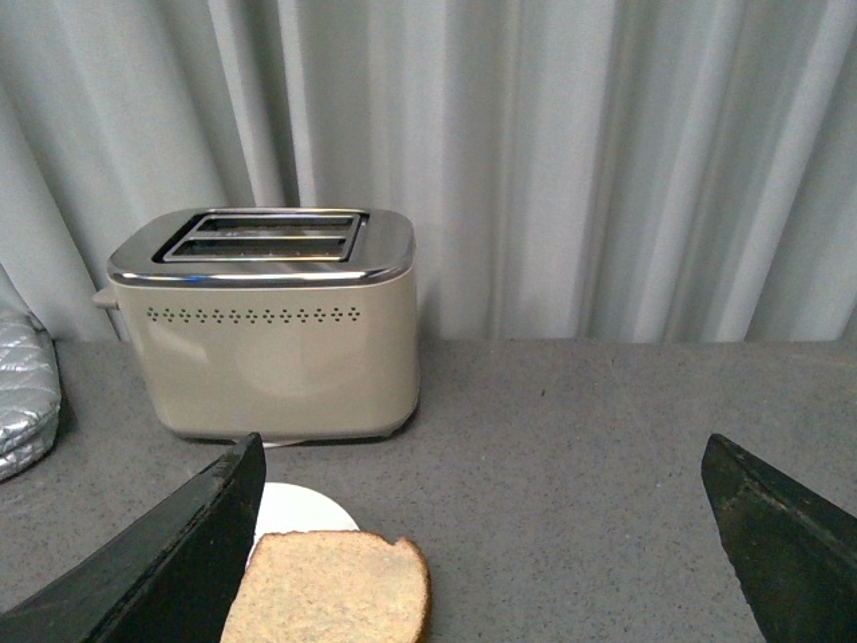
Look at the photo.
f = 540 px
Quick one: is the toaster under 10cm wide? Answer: no
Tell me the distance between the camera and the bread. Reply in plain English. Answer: The distance between the lens and the bread is 35.8cm.
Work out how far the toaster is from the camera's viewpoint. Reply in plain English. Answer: Seen from the camera, the toaster lies at a depth of 42.1cm.
